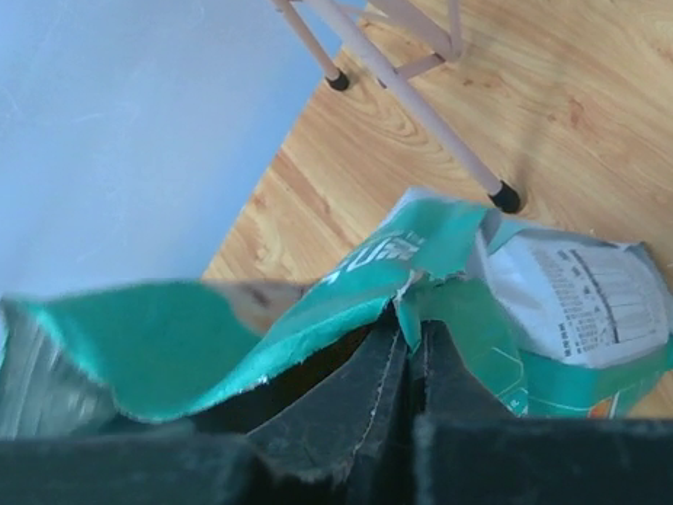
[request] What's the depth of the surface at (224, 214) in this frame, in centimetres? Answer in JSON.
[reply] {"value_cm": 77.5}
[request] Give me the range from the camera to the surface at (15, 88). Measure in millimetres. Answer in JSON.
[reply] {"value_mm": 582}
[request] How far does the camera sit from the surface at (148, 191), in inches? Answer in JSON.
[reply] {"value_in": 27.9}
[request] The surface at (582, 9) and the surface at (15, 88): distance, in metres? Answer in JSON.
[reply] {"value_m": 0.485}
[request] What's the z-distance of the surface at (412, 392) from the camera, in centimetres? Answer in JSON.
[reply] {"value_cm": 9.8}
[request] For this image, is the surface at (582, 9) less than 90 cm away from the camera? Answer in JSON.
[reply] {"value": true}
